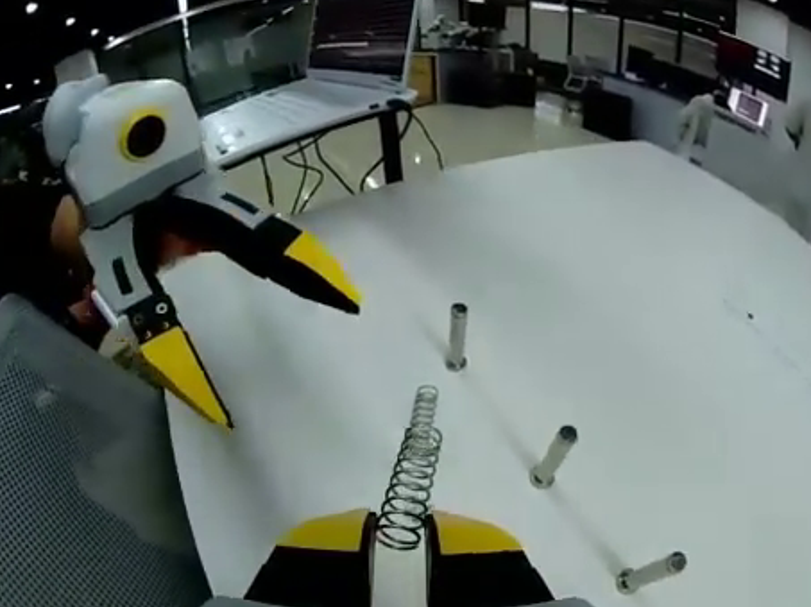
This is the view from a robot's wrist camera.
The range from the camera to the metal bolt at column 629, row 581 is 15.9cm.
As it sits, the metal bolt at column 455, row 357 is 5.8cm tall.
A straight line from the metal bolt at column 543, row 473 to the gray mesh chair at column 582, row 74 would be 568.9cm long.
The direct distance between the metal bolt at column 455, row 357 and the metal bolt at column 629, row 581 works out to 20.3cm.
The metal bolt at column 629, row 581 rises 5.7cm from the work surface.
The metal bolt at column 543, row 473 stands 5.8cm high.
